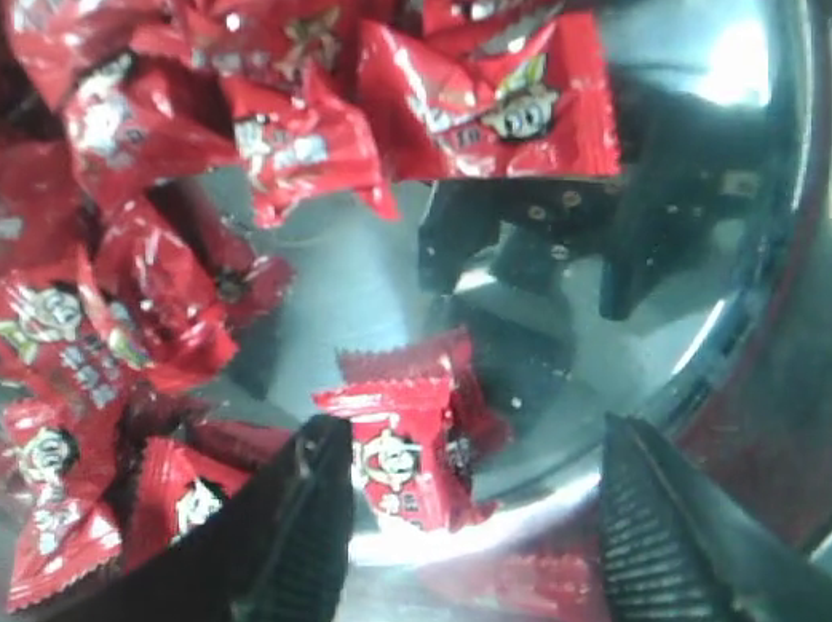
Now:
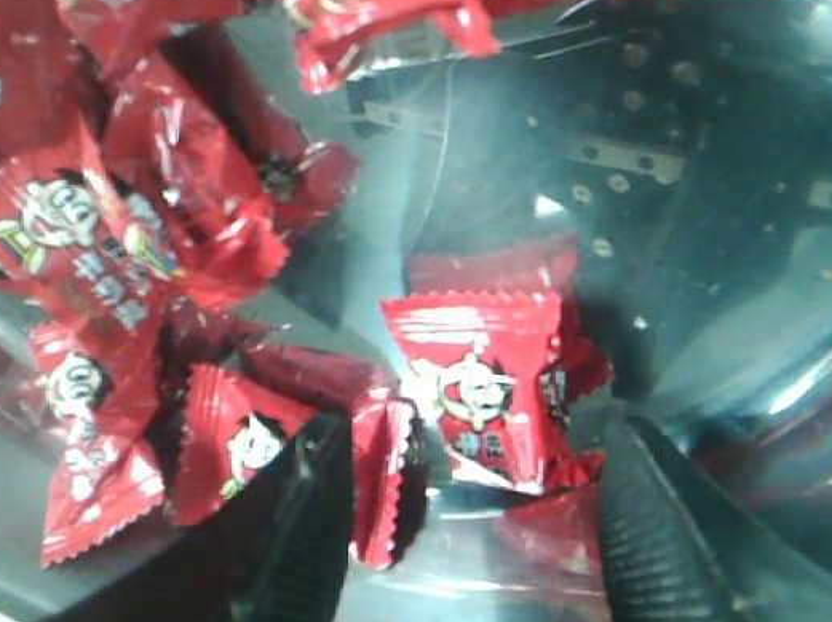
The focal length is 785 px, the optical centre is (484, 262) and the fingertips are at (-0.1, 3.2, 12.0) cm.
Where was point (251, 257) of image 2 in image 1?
[207, 352]
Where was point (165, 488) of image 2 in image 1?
[121, 542]
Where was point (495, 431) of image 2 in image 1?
[410, 491]
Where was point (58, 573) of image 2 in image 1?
[22, 617]
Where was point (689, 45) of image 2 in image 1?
[539, 194]
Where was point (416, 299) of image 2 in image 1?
[341, 389]
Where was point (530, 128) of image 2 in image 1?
[430, 256]
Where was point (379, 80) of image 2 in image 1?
[315, 221]
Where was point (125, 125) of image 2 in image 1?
[113, 250]
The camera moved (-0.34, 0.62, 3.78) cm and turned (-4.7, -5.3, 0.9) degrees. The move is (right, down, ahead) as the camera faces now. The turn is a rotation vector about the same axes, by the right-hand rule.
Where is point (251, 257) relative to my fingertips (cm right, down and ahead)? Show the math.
Match in image 1: (207, 352)
Lens distortion: small
Without the rotation = (207, 352) rotated by (4.7, 5.3, -0.9) degrees = (289, 289)
Shift in x = 289 - 251 = 38 px
Pixels from centre = 289 - 484 = -195 px
Depth = (focal length * move right - pixels from centre * move ahead) / shift = (785 * (-0.34) - (-195) * 3.78) / 38 = (-266.9 - (-737.1)) / 38 = 470.2 / 38 = 12.4 cm
Right of the camera = (x - centre x) * depth / focal length = (251 - 484) * 12.4 / 785 = -3.7 cm
Down from the camera = (y - centre y) * depth / focal length = (257 - 262) * 12.4 / 785 = -0.1 cm
From the fingertips = (right, down, depth) - fingertips = (-3.7, -0.1, 12.4) - (-0.1, 3.2, 12.0) = (-3.6, -3.3, 0.4) cm
Between the fingers? no
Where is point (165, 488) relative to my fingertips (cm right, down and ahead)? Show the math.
Match in image 1: (121, 542)
Lens distortion: small
Without the rotation = (121, 542) rotated by (4.7, 5.3, -0.9) degrees = (217, 467)
Shift in x = 217 - 165 = 52 px
Pixels from centre = 217 - 484 = -267 px
Depth = (focal length * move right - pixels from centre * move ahead) / shift = (785 * (-0.34) - (-267) * 3.78) / 52 = (-266.9 - (-1009.26)) / 52 = 742.36 / 52 = 14.3 cm
Right of the camera = (x - centre x) * depth / focal length = (165 - 484) * 14.3 / 785 = -5.8 cm
Down from the camera = (y - centre y) * depth / focal length = (488 - 262) * 14.3 / 785 = 4.1 cm
From the fingertips = (right, down, depth) - fingertips = (-5.8, 4.1, 14.3) - (-0.1, 3.2, 12.0) = (-5.7, 0.9, 2.3) cm
Between the fingers? no
